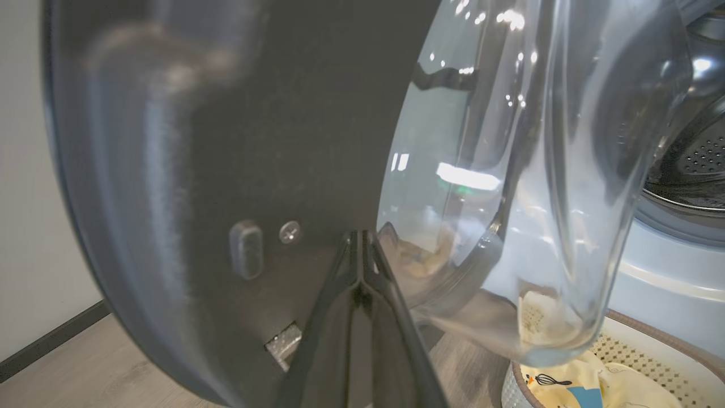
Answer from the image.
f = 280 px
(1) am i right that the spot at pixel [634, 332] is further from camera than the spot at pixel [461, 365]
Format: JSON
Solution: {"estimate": false}
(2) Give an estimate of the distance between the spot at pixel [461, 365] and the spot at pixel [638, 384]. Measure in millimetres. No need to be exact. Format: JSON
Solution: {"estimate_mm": 274}
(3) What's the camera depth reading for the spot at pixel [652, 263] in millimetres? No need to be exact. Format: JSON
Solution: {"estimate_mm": 389}
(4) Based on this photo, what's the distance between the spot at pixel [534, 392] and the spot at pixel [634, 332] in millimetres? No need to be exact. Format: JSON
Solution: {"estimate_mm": 193}
